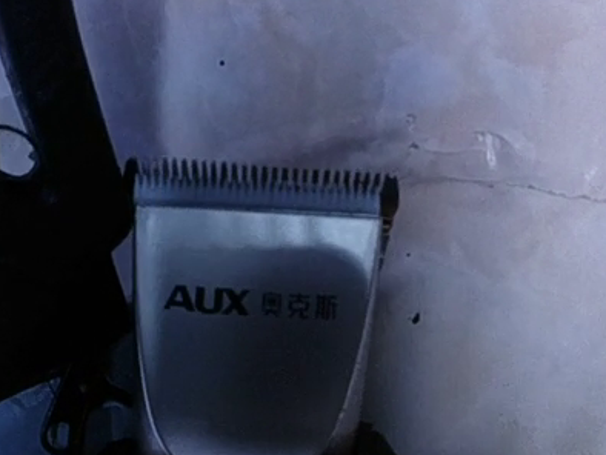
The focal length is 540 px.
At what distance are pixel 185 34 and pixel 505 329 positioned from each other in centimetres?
9.1

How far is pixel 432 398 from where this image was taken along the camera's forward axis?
0.336 feet

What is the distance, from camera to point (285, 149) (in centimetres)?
10.8

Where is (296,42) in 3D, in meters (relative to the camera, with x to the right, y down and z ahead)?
(-0.001, -0.037, 0.103)

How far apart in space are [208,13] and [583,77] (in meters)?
0.077

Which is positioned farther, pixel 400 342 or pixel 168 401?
pixel 400 342

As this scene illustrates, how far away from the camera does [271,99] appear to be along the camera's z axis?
0.108 meters

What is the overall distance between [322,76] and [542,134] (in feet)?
0.140

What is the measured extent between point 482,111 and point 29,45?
0.241 ft

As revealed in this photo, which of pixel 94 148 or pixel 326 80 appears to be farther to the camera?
pixel 326 80

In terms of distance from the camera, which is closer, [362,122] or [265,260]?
[265,260]

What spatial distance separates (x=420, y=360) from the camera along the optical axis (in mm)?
102

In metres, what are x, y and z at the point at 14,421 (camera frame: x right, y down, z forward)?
(-0.056, 0.040, 0.093)

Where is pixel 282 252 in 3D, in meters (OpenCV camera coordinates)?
(-0.003, 0.004, 0.076)

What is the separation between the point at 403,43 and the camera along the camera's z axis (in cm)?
9.5

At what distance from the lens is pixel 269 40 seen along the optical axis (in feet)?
0.346

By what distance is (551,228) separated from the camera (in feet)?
0.291

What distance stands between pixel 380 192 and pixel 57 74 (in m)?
0.049

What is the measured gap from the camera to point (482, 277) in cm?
9.5

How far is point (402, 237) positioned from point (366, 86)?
0.029 m

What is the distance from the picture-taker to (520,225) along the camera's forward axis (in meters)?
0.091
